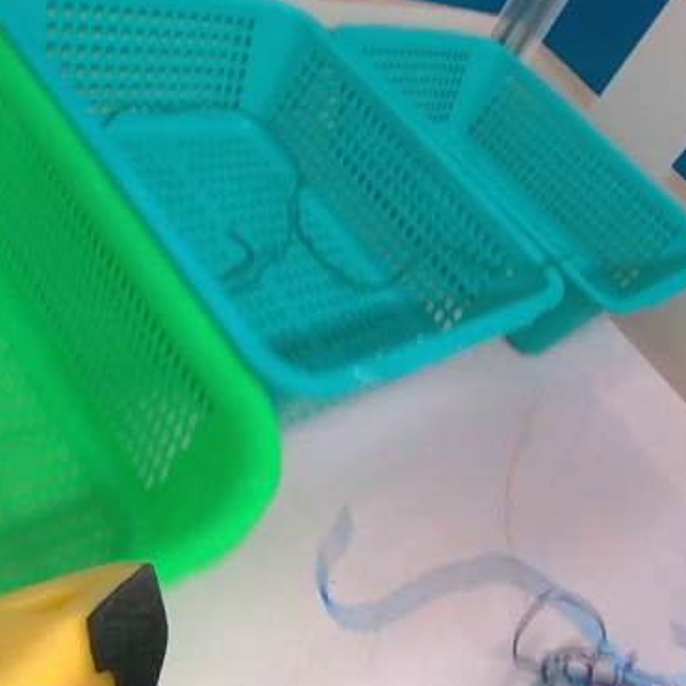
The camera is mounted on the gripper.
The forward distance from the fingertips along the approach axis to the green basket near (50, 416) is 24.2 centimeters.
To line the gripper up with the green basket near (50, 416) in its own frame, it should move 19.7 centimeters left and 12.8 centimeters down.
